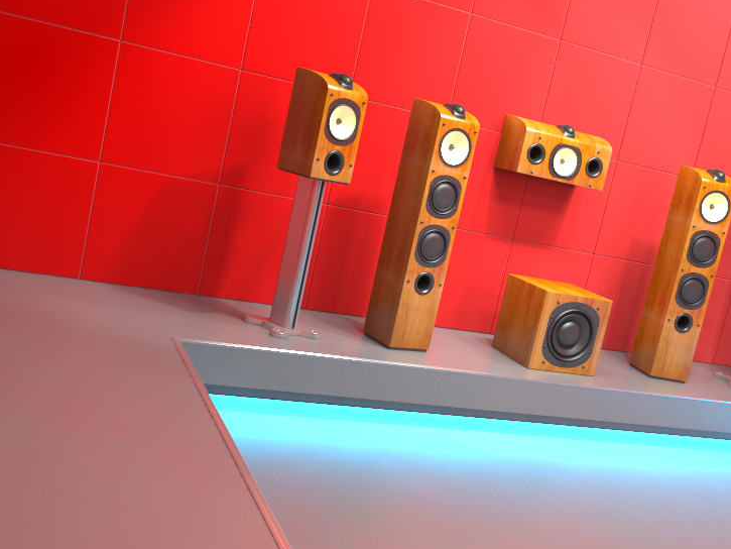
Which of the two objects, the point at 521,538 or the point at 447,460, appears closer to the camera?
the point at 521,538

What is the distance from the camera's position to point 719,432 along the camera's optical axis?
4.44 m

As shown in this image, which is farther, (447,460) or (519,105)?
(519,105)

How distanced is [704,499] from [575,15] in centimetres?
233

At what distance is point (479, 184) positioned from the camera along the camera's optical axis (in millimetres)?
4344

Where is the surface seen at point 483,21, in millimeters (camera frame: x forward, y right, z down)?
(4171, 554, -1185)

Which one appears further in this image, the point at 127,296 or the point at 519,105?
the point at 519,105

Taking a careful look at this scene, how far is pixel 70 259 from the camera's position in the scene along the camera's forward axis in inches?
149

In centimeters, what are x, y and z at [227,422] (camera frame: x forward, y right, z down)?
(321, -49, 53)

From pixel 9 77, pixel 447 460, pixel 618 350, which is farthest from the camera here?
pixel 618 350

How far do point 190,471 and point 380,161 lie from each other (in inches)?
91.5

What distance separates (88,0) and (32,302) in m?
1.23

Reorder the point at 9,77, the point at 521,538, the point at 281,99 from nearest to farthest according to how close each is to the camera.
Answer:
the point at 521,538, the point at 9,77, the point at 281,99

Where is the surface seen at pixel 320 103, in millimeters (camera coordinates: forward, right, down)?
(3424, -172, -653)

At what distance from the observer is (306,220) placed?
356 cm

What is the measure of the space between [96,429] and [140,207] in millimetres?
1753

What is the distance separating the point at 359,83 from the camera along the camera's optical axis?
4.03 meters

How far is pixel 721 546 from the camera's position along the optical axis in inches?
118

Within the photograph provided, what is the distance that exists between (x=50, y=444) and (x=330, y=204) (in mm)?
2218

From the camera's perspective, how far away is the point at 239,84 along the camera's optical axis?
3.86 meters

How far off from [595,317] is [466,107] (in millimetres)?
1159

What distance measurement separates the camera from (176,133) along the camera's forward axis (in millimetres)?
3812

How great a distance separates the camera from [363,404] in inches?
147
